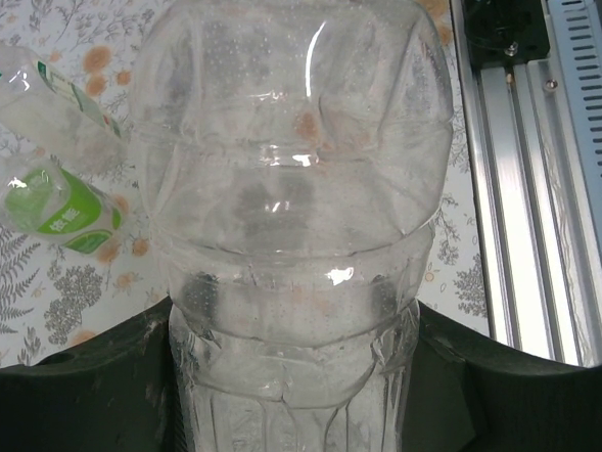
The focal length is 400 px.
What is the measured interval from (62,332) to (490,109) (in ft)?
1.578

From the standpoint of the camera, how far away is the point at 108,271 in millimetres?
412

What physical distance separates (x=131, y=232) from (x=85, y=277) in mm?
68

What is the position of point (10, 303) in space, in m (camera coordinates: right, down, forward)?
(-0.316, 0.084, 0.423)

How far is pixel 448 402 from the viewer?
0.079 m

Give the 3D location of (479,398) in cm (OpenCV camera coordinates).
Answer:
(3.0, 2.9, 6.7)

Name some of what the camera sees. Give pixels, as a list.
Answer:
- colourless bottle [290,172]

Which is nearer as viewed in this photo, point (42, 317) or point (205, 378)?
point (205, 378)

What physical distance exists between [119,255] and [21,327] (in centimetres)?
13.0

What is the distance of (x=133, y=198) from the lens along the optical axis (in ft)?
1.419

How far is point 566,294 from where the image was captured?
33.0 centimetres

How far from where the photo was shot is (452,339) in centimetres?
9.0

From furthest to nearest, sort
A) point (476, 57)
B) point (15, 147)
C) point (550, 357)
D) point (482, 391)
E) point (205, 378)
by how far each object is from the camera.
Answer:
1. point (15, 147)
2. point (476, 57)
3. point (550, 357)
4. point (205, 378)
5. point (482, 391)

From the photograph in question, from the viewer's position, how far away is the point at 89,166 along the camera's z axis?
1.433ft

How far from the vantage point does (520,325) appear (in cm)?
32.9

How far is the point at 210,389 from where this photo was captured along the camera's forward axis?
9.6 centimetres

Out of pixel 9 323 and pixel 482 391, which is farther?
pixel 9 323
